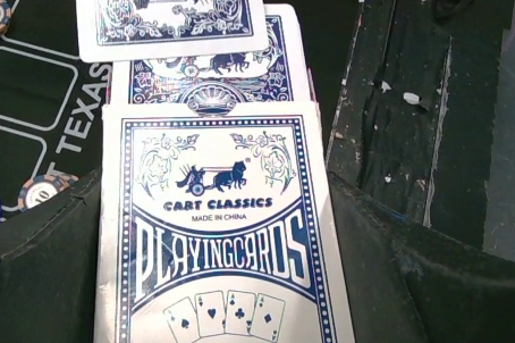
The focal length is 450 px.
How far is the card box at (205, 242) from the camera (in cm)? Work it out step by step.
Physical size ≈ 6.3 cm
Edge pixels: (100, 242), (337, 242)
Apparent size = 337 - 100 = 237 px
Depth = focal length · physical size / apparent size = 450 · 6.3 / 237 = 12.0 cm
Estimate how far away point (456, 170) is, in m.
0.428
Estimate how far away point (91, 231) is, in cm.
11.1
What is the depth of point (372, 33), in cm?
47.7
